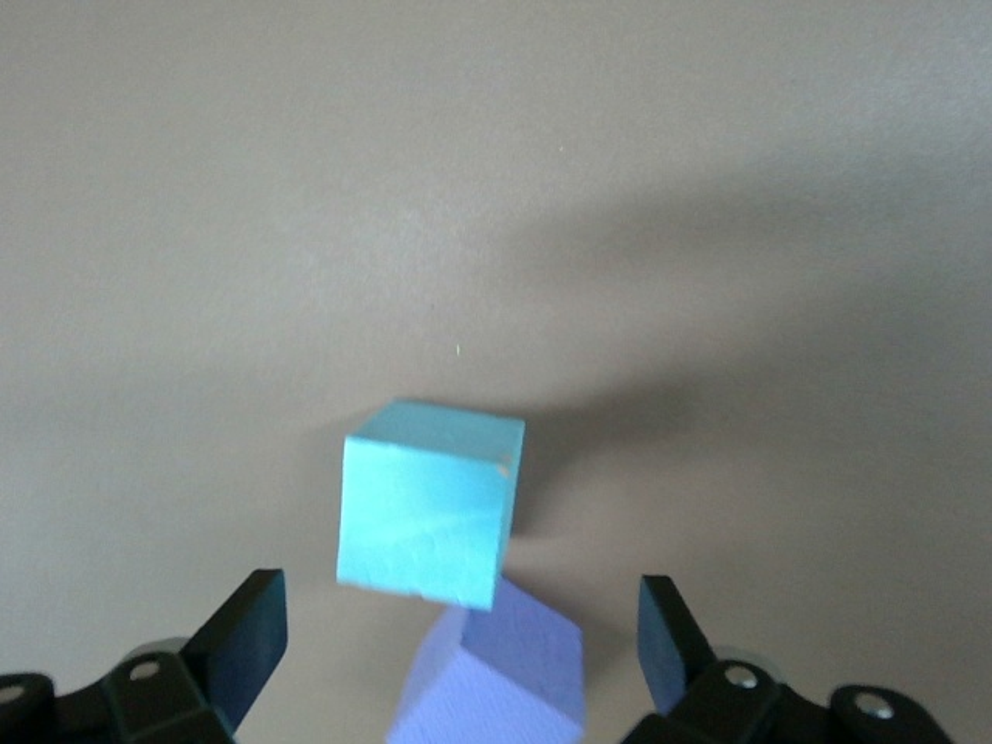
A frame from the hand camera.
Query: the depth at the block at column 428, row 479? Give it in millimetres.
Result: 219 mm
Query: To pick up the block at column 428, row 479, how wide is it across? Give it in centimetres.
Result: 6.3 cm
